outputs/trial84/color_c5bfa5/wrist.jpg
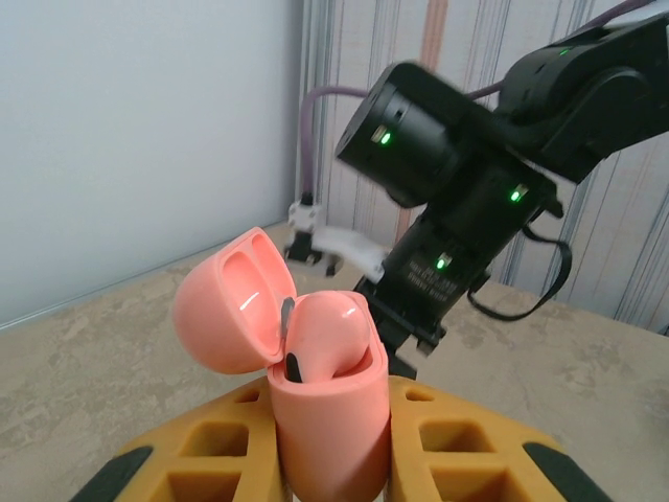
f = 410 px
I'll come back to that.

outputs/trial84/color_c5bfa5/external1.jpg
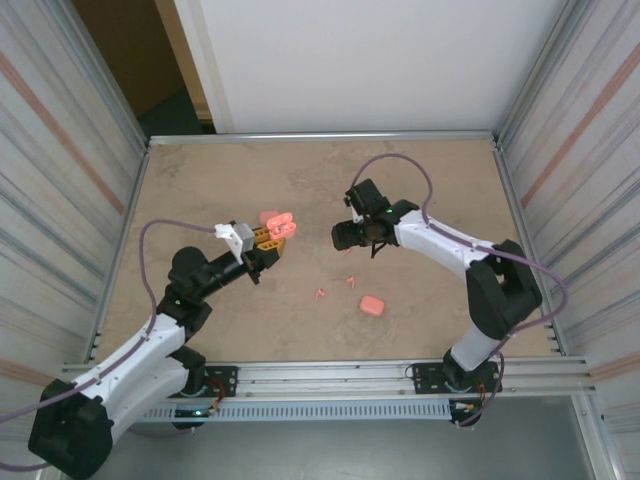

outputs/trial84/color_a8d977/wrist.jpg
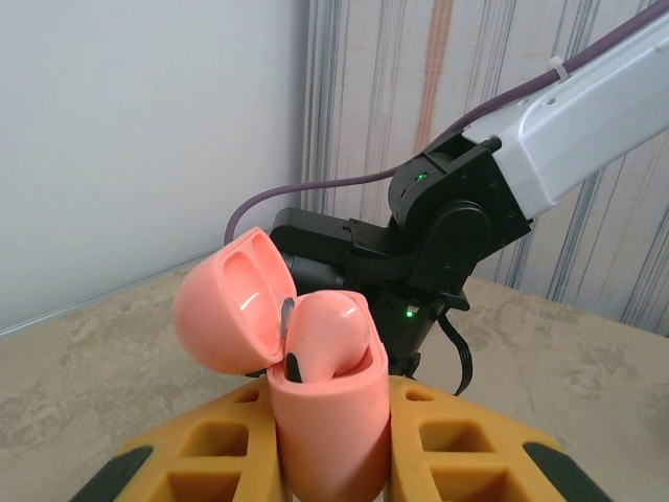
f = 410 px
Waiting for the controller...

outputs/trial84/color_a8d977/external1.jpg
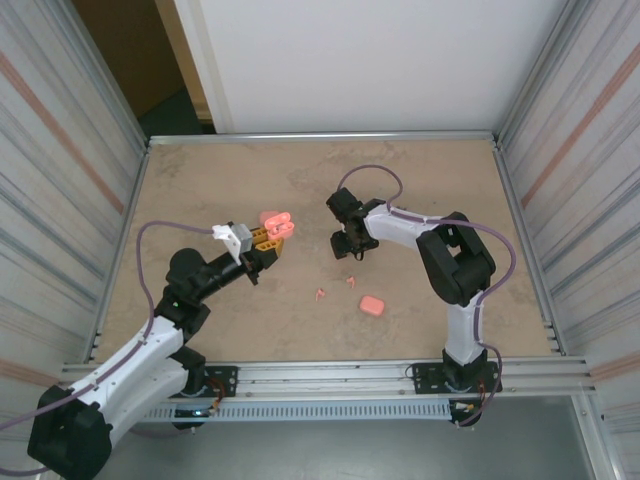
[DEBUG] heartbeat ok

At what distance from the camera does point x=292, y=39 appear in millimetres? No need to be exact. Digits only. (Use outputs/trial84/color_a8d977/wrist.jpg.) 866
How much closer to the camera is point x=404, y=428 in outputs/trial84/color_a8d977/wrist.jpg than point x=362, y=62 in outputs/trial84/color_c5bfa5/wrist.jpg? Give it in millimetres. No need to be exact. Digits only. 738
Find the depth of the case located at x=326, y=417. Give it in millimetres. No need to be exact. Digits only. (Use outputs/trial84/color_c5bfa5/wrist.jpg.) 63
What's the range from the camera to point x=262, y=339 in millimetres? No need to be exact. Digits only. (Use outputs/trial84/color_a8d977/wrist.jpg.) 77
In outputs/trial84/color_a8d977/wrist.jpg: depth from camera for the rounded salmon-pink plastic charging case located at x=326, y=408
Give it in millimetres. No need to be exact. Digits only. 67
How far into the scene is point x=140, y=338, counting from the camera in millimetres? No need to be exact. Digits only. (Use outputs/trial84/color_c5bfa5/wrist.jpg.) 499
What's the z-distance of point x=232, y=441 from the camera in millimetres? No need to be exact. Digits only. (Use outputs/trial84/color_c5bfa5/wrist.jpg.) 71
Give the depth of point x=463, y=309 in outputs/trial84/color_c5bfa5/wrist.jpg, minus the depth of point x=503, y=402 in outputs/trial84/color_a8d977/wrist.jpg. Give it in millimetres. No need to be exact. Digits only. 171
